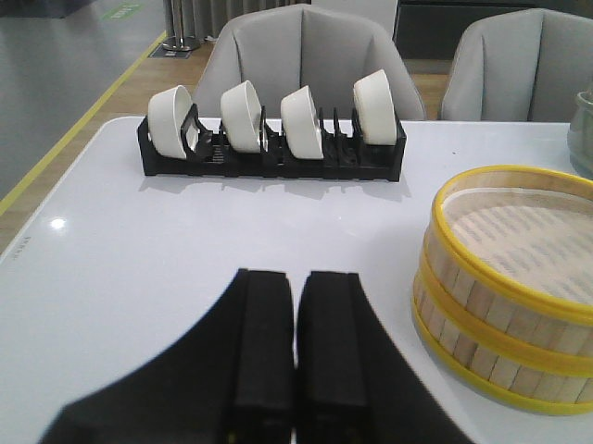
In camera coordinates, point (117, 424) has a depth of 61 millimetres.
Point (238, 407) lies at roughly 72 millimetres from the camera.
Point (381, 201) lies at roughly 674 millimetres from the camera.
The z-distance from the camera to point (132, 135) is 822 millimetres.
Point (44, 365) lies at roughly 431 millimetres from the camera.
